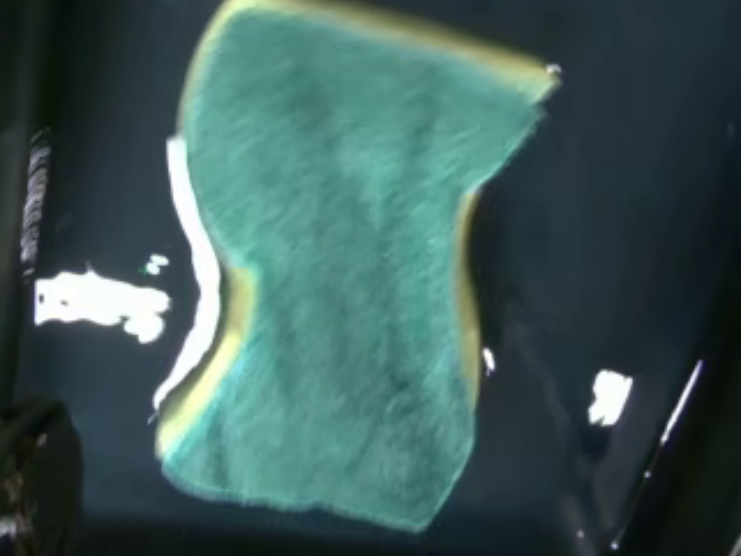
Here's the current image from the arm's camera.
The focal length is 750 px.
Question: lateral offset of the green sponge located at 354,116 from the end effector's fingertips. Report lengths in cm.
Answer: 1.6 cm left

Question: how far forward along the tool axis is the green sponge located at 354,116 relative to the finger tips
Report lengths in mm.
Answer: 60 mm

